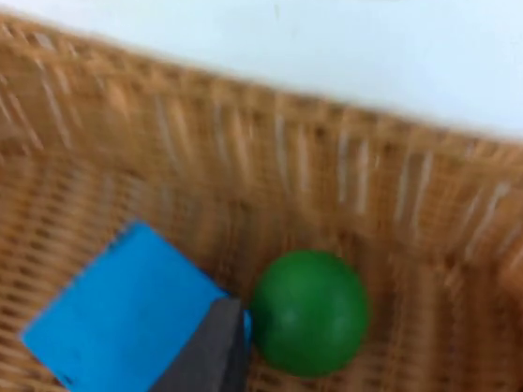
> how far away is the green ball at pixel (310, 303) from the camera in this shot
7.5in
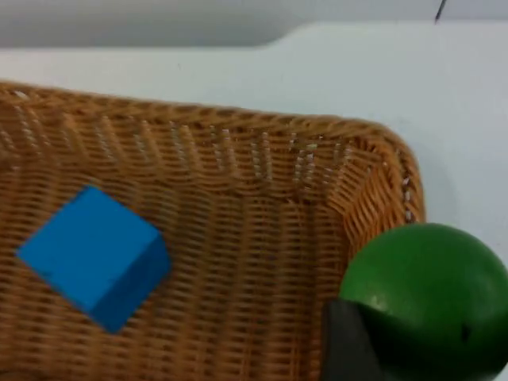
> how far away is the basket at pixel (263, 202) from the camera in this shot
12.6in
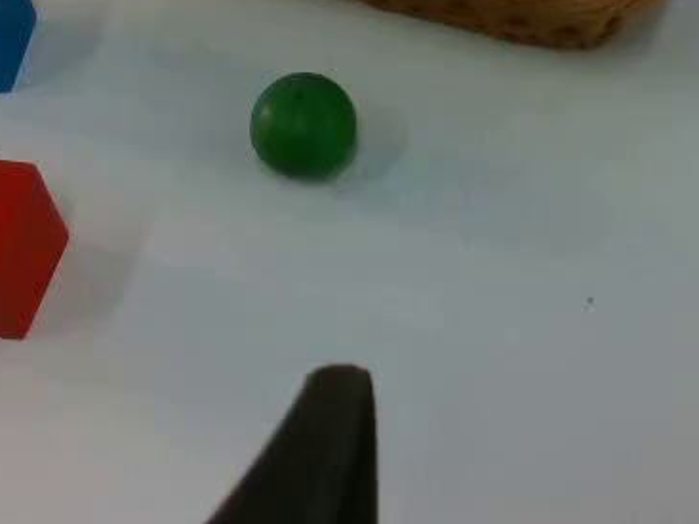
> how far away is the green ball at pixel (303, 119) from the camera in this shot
18.2in
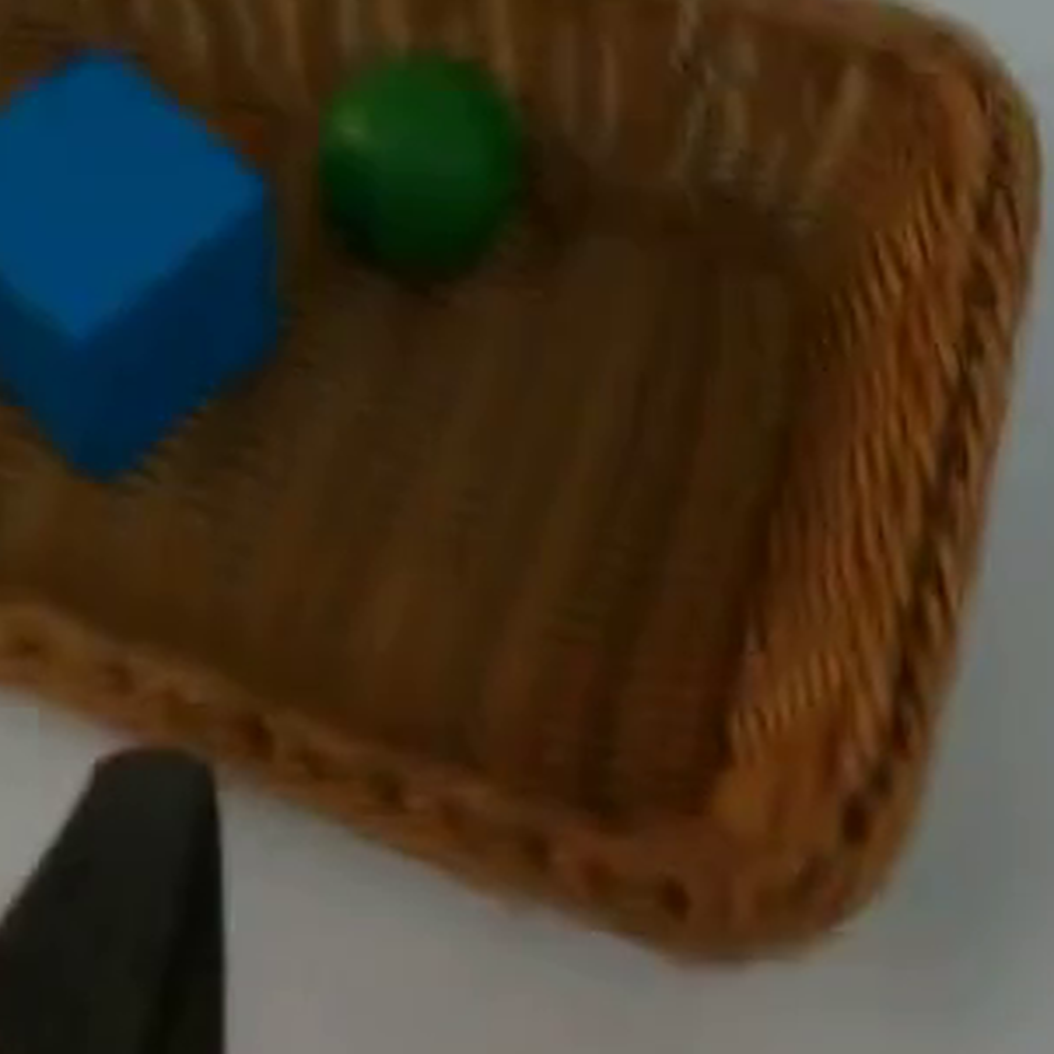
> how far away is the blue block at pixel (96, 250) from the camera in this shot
15.4in
